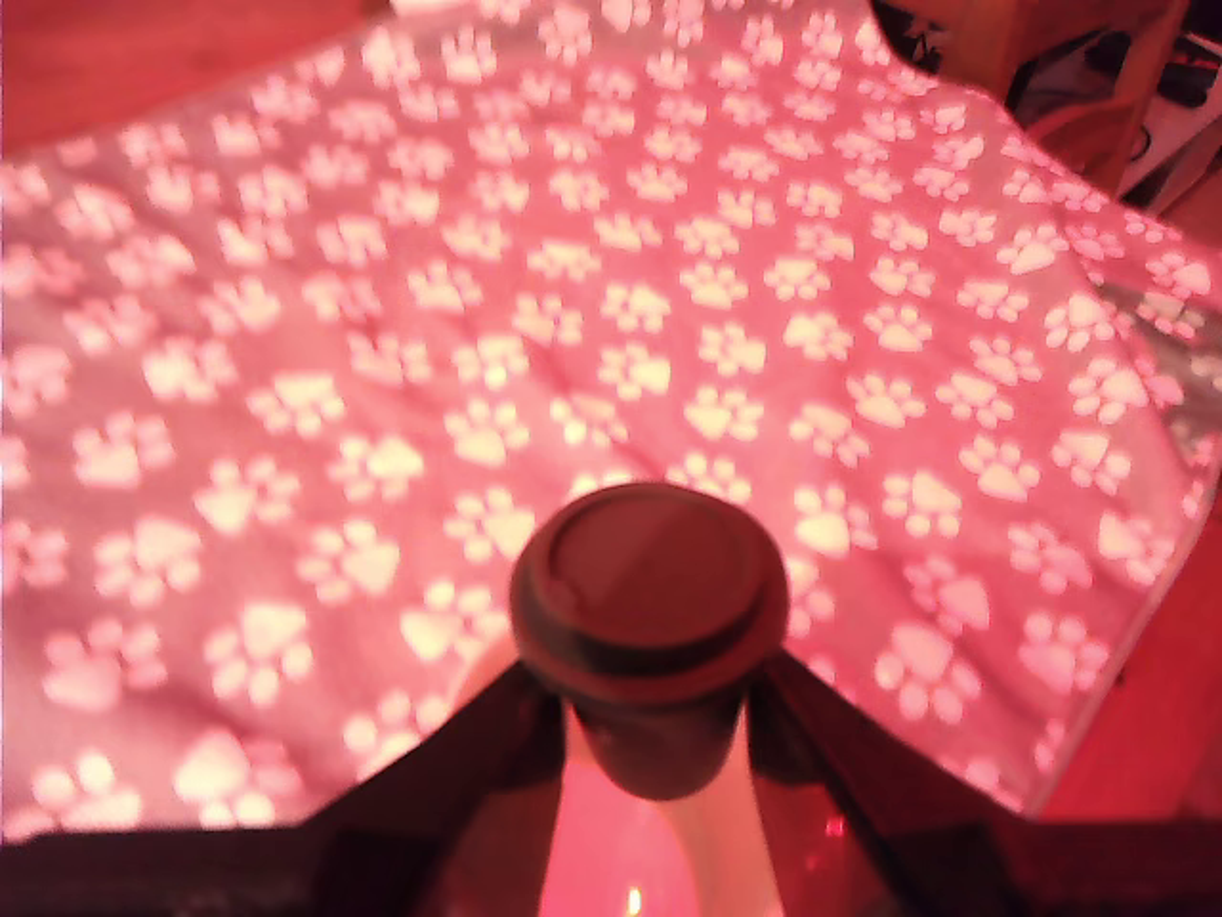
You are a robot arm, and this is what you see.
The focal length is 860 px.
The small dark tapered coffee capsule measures 3 cm across.
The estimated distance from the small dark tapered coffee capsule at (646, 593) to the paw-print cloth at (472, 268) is 33 cm.
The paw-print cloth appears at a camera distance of 40 cm.
